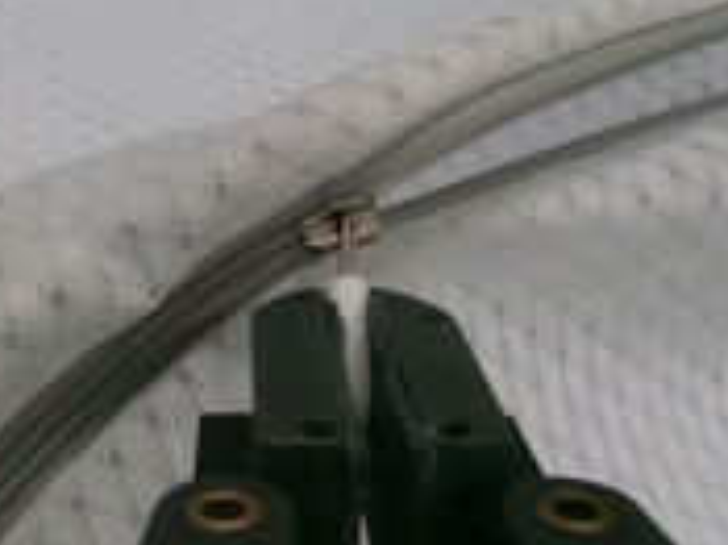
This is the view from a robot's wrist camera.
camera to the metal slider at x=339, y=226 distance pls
Roughly 12.6 cm
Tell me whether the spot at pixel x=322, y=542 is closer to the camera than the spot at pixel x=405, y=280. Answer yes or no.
Yes
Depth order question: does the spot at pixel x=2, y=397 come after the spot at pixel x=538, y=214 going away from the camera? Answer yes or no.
No
